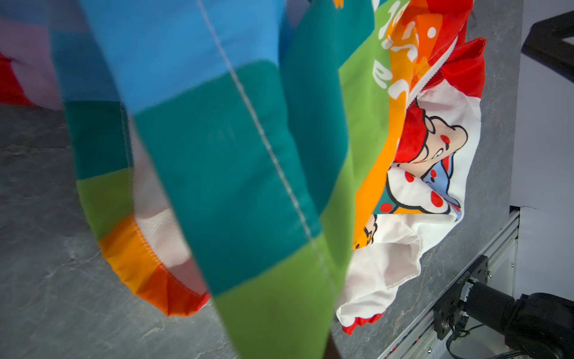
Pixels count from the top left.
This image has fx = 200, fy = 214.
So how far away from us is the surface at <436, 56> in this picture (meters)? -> 0.162 m
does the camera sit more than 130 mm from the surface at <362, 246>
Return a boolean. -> True
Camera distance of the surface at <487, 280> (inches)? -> 17.1 in
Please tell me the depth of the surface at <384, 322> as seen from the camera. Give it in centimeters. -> 27.8 cm
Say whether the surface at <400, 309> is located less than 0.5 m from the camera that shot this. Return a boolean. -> True
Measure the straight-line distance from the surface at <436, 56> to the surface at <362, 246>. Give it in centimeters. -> 16.6 cm
